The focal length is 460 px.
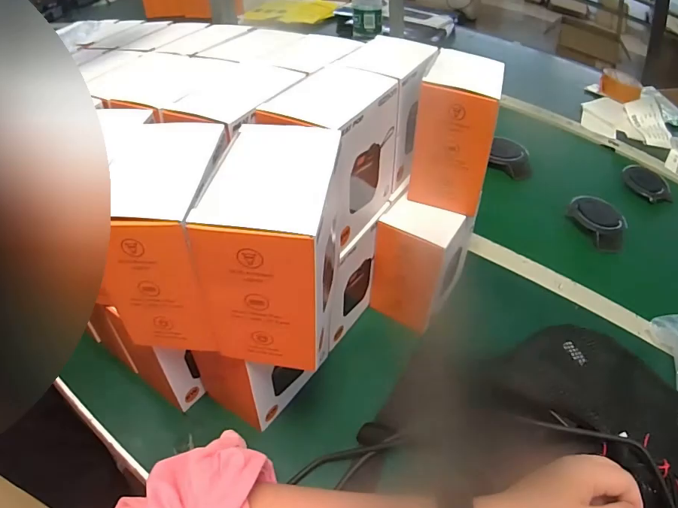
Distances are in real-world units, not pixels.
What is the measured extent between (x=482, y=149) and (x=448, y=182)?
0.04 m

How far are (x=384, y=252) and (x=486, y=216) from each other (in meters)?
0.24

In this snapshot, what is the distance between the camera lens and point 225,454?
0.25 m

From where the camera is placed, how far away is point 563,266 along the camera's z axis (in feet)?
1.69

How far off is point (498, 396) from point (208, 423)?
24.3cm

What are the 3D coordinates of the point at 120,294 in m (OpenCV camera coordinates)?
(-0.125, 0.023, 0.245)

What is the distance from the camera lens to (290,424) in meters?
0.39

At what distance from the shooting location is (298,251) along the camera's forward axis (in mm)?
211

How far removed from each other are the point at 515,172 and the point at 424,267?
0.36m

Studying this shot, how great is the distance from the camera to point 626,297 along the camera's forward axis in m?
0.47

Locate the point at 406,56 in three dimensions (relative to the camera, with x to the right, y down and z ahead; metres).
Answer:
(0.064, -0.172, 0.379)

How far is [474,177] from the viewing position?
368 mm

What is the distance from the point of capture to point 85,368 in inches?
15.85

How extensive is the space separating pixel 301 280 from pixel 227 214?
47 millimetres

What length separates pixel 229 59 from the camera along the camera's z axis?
0.37m

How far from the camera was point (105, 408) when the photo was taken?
365 millimetres

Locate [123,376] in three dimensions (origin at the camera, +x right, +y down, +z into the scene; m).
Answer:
(-0.204, 0.119, 0.400)
